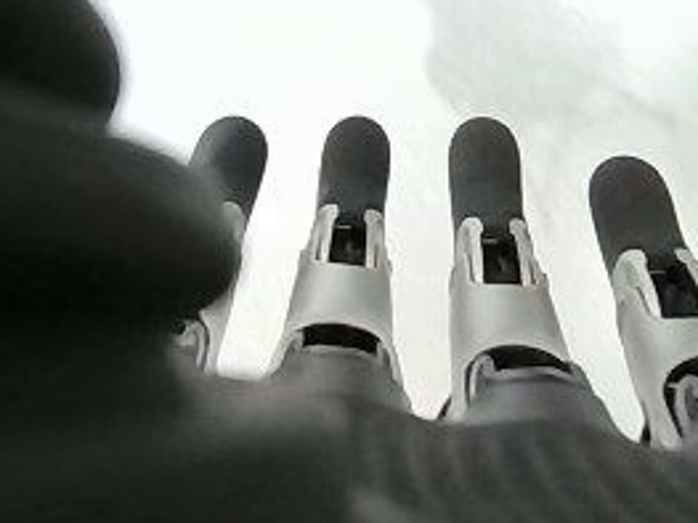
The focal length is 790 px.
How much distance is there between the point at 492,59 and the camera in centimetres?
61.4

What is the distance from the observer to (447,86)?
0.634 meters

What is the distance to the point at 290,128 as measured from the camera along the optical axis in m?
0.688

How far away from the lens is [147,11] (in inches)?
26.32

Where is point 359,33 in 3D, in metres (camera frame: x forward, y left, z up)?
(0.630, -0.009, 0.189)

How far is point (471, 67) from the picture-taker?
622 mm

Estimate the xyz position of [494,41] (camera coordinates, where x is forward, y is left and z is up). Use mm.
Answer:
(607, -116, 175)

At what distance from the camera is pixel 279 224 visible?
0.737 meters

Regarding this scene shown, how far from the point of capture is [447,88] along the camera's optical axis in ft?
2.083

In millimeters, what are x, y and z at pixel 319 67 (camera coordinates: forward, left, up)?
(654, 25, 165)

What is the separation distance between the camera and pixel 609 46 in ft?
1.923

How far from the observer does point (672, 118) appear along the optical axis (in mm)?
599
